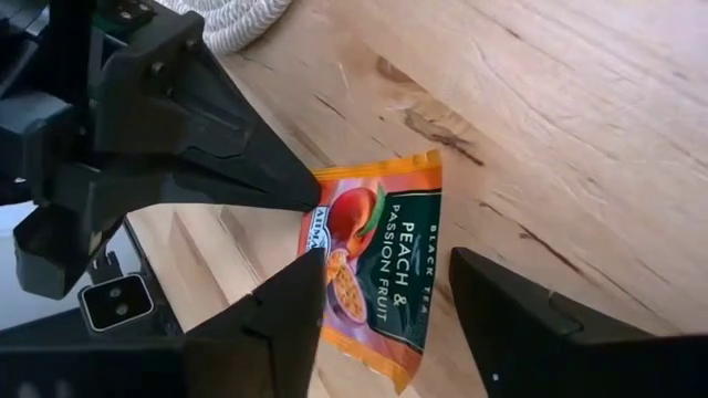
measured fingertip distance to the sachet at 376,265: 0.5 inches.
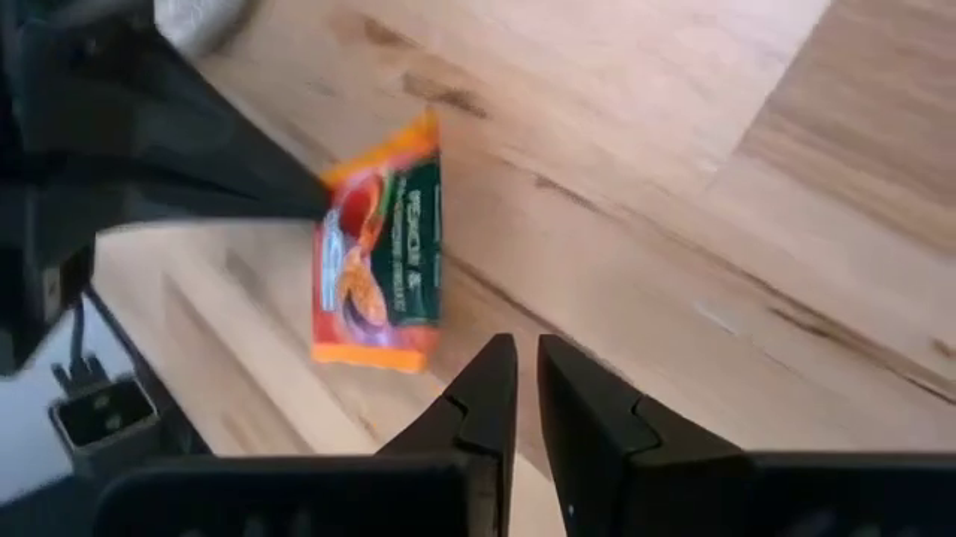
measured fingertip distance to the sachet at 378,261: 2.3 inches.
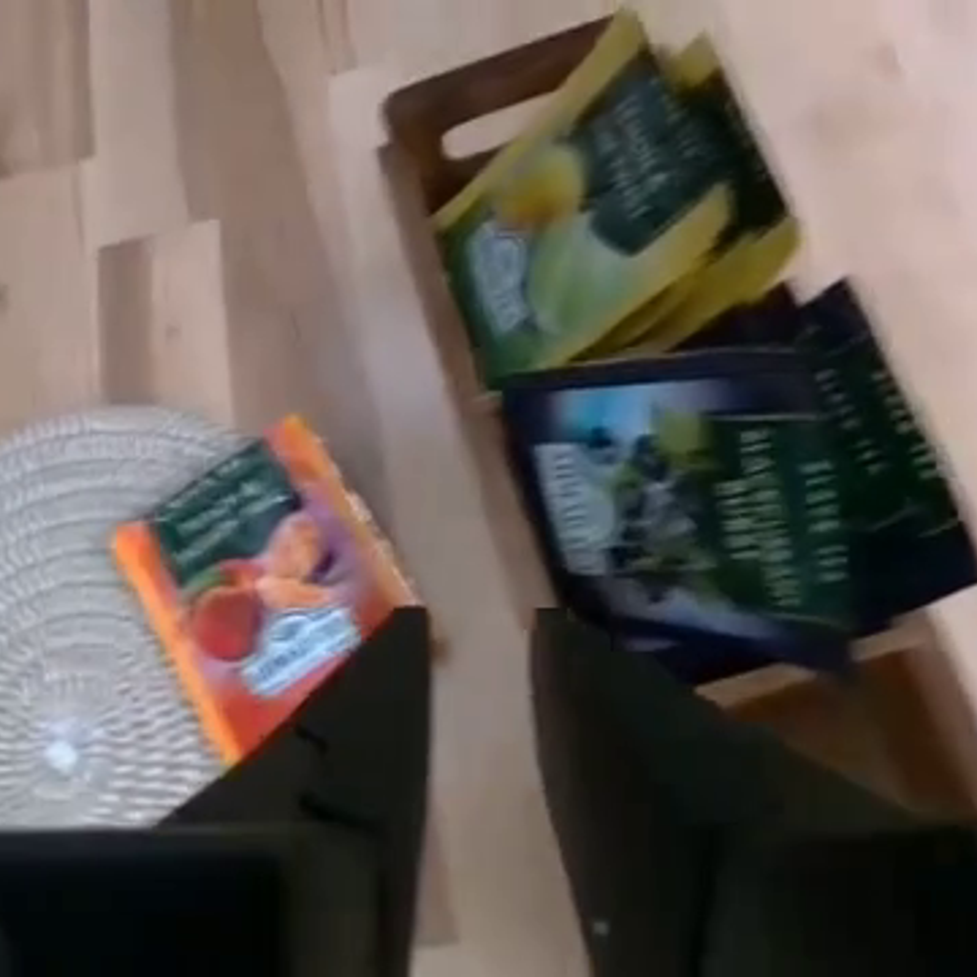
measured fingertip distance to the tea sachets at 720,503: 3.6 inches.
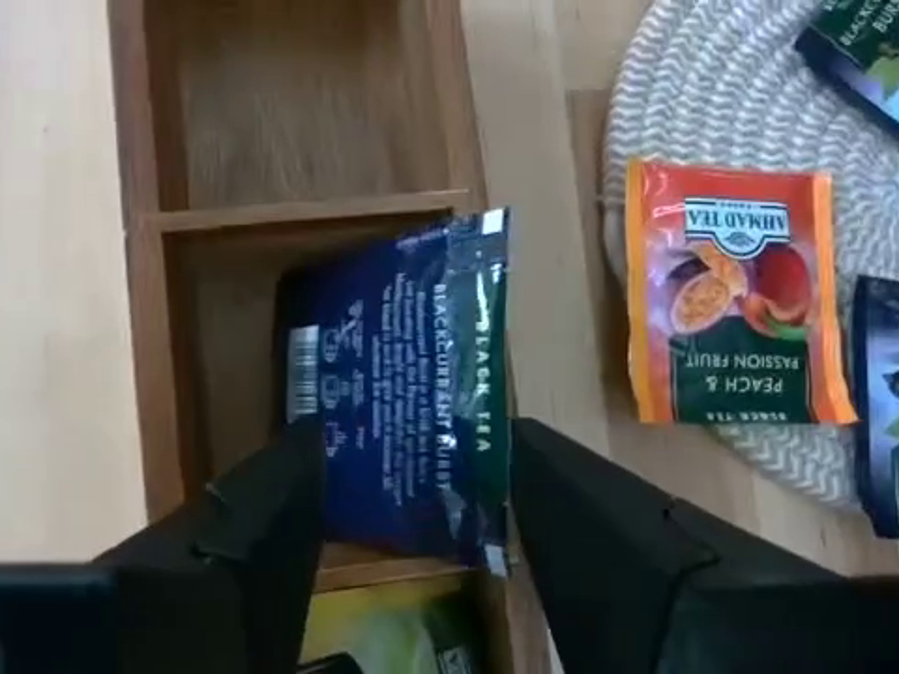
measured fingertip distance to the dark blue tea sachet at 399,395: 0.8 inches.
